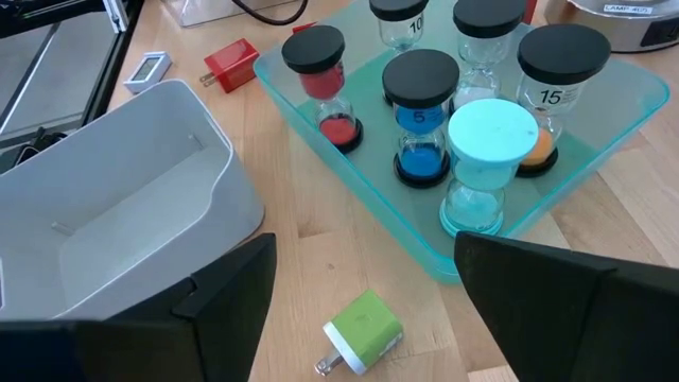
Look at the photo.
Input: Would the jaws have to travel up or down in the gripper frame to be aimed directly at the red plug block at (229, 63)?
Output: up
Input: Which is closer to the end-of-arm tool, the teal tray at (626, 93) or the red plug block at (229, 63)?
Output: teal tray
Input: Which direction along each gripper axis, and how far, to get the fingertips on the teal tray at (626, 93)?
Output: right: 18.2 cm, up: 3.6 cm and forward: 14.2 cm
